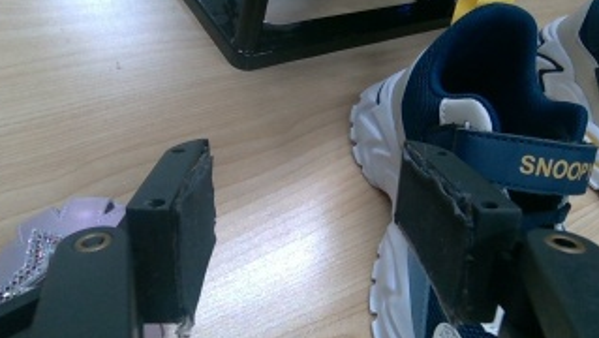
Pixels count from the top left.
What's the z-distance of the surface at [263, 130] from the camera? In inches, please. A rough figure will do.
10
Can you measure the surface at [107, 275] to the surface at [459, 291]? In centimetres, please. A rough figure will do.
7
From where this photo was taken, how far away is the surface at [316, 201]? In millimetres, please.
234
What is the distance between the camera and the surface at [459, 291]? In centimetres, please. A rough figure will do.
8
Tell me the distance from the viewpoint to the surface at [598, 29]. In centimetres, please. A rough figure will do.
32
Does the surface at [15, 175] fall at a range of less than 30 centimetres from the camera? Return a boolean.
True
